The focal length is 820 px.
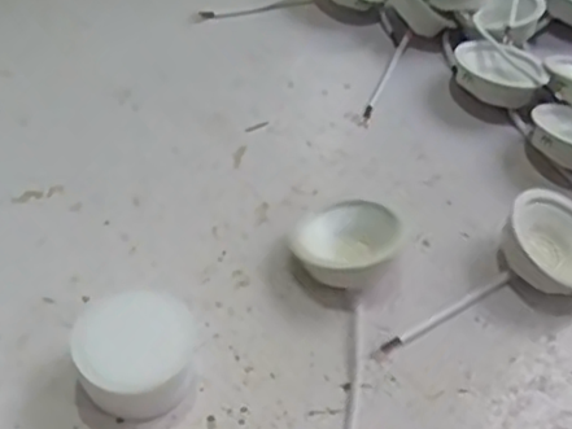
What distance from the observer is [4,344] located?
18.26 inches

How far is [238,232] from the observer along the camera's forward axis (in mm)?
532

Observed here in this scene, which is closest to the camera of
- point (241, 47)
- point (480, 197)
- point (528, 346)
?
point (528, 346)

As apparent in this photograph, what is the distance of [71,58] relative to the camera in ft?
2.049

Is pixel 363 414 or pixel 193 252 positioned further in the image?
pixel 193 252

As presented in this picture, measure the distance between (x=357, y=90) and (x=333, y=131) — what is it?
0.172ft

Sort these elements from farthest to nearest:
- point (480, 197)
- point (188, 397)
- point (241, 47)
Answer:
point (241, 47)
point (480, 197)
point (188, 397)

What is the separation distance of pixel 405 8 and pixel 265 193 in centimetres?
21.6

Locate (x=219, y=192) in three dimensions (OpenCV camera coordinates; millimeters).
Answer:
(-45, -15, 551)

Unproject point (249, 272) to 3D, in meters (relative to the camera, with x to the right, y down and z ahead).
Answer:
(-0.023, 0.036, 0.511)

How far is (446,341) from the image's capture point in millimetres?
491

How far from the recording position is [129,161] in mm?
562

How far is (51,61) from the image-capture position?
621 mm

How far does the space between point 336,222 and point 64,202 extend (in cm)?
17.8

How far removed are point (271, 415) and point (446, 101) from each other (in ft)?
1.005

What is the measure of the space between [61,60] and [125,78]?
5.2cm

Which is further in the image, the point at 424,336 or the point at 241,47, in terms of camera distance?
the point at 241,47

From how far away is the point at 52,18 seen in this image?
654 mm

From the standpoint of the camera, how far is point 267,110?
0.614 meters

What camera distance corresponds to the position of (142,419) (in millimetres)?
441

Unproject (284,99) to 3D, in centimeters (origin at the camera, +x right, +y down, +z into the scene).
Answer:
(-0.1, -8.8, 62.3)

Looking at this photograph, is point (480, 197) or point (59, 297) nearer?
point (59, 297)

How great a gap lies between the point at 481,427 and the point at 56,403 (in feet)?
0.769
